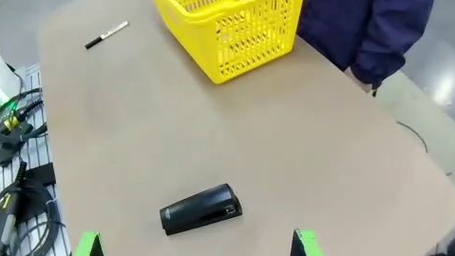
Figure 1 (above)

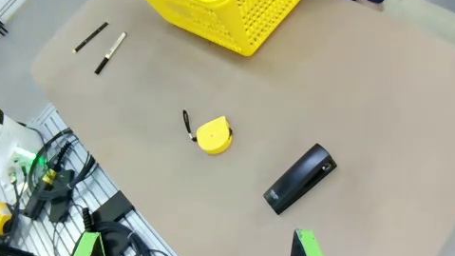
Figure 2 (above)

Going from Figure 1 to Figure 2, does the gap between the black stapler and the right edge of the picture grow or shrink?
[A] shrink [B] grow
A
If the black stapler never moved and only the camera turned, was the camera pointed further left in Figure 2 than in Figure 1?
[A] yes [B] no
A
